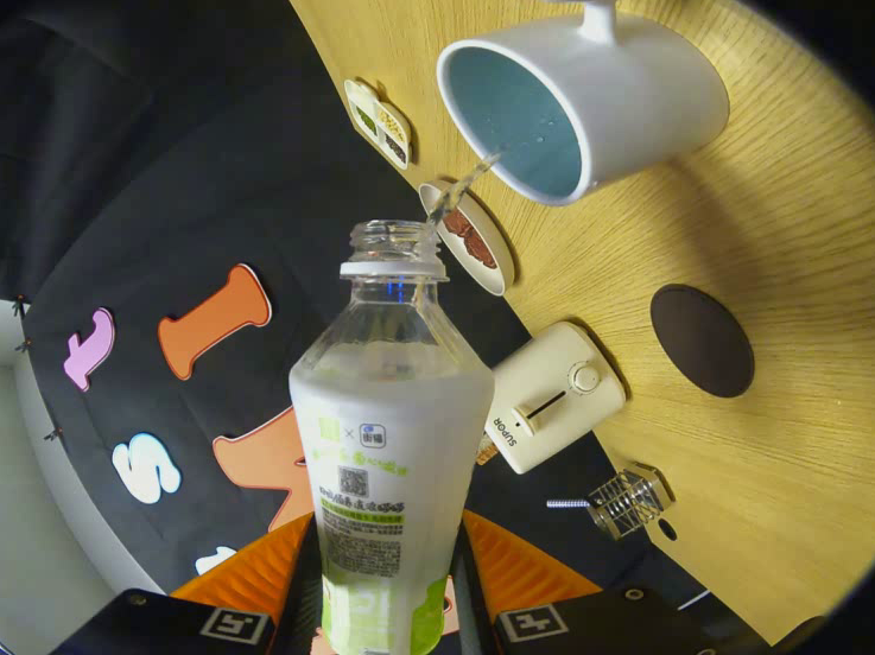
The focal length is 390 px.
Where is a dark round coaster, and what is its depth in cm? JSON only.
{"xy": [701, 339], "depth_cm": 20.5}
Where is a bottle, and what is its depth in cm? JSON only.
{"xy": [390, 437], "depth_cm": 9.2}
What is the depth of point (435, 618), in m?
0.12
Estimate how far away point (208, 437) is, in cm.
77.8
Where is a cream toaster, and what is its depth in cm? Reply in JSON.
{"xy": [556, 395], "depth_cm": 36.5}
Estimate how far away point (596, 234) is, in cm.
26.0
